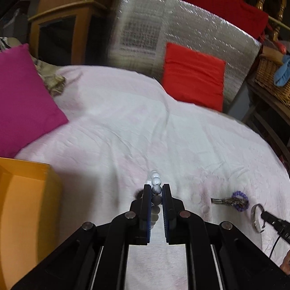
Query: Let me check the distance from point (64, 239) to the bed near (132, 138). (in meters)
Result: 0.270 m
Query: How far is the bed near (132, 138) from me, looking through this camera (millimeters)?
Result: 342 mm
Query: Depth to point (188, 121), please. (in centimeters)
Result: 46.1 cm
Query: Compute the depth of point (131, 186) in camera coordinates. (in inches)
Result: 9.6 in
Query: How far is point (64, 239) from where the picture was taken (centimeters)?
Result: 14.9 cm
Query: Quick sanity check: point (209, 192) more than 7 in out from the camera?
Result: Yes
